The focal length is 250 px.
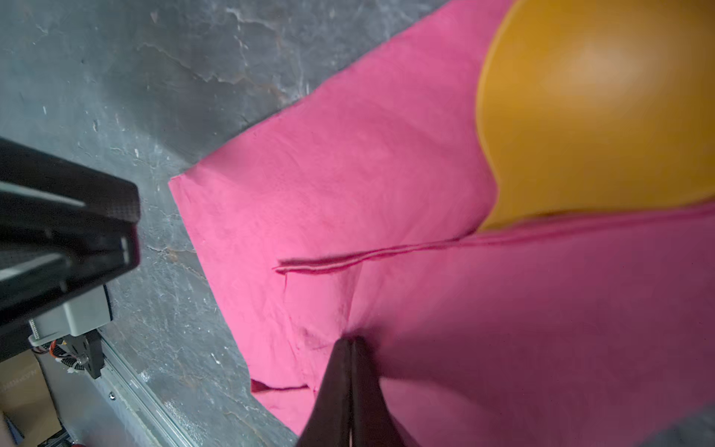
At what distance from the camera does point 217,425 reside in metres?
0.18

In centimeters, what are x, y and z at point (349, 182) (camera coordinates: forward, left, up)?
(7.8, 0.0, 0.9)

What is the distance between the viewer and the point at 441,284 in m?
0.07

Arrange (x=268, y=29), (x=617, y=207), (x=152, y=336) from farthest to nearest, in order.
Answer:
(x=152, y=336) > (x=268, y=29) > (x=617, y=207)

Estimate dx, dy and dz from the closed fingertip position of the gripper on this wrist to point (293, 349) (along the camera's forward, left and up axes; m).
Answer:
(0.015, 0.024, -0.005)

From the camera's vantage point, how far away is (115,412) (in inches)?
11.99

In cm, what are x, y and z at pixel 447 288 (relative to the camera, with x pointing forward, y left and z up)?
(6.7, -2.6, -1.9)

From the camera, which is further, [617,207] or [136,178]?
[136,178]

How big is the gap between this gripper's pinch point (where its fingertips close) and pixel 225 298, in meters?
0.07

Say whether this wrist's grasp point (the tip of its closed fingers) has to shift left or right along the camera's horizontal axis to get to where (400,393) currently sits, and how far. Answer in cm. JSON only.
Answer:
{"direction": "right", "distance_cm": 1.7}

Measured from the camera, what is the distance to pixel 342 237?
3.31 inches

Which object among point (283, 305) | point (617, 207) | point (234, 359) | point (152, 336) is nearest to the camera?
point (617, 207)

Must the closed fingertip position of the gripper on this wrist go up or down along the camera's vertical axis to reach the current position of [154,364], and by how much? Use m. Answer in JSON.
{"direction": "down", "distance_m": 0.066}

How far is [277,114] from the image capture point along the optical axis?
0.09 m

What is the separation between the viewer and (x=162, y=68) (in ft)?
0.37

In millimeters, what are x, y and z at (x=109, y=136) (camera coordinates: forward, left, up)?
(150, 145, 43)

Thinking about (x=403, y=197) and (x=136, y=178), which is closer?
(x=403, y=197)

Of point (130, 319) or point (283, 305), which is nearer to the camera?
point (283, 305)

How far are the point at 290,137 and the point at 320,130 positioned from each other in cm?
1.3

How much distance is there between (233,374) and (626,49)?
0.20 metres

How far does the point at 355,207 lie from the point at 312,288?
0.115 ft

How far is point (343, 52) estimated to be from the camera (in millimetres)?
72

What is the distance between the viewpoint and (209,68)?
3.88 inches

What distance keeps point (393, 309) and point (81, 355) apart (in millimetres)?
391

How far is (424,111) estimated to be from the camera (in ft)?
0.21

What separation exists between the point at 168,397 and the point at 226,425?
8.0cm

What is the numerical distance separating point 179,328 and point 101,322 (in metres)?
0.12
